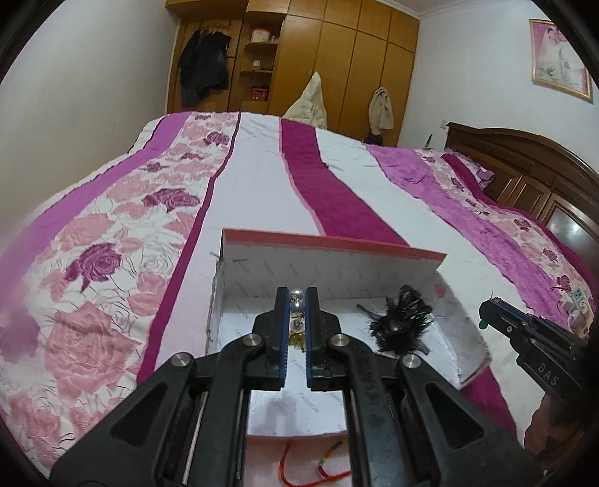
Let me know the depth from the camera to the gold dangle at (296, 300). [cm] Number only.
12.0
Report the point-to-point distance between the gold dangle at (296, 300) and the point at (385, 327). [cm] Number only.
15.4
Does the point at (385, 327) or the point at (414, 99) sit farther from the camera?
point at (414, 99)
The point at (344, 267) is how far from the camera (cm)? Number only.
24.7
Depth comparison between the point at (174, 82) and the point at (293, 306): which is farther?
point at (174, 82)
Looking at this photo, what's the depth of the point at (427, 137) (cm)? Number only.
194.9
